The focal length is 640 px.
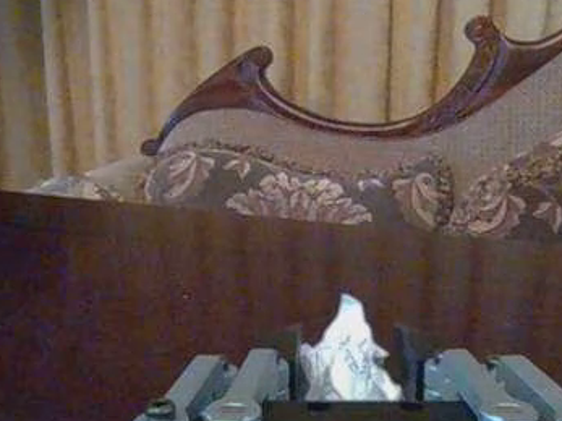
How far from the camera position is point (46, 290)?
1.050ft

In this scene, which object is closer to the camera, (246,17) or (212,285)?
(212,285)

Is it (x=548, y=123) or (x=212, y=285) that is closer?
(x=212, y=285)

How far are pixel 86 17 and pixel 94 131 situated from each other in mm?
427

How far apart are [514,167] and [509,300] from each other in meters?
1.036

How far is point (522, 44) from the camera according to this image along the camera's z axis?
4.749 ft

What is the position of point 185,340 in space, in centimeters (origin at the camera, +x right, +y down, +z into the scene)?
(-3.9, 5.4, 26.5)

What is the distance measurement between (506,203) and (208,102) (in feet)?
2.761

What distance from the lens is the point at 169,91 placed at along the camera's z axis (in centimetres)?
236.9

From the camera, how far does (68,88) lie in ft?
8.143

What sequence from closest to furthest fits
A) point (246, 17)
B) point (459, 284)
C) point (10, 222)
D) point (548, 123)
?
point (459, 284) < point (10, 222) < point (548, 123) < point (246, 17)

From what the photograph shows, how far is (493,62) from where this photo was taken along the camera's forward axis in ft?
4.818

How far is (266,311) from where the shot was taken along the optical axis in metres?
0.291

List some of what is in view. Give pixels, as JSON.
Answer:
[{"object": "white crumpled paper scrap", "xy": [345, 357]}]

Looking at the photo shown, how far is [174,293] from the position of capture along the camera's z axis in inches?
12.18

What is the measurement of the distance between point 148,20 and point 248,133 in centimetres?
94.5

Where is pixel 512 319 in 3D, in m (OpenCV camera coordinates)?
(0.103, 0.049, 0.277)

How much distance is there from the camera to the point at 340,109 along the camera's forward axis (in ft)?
6.988
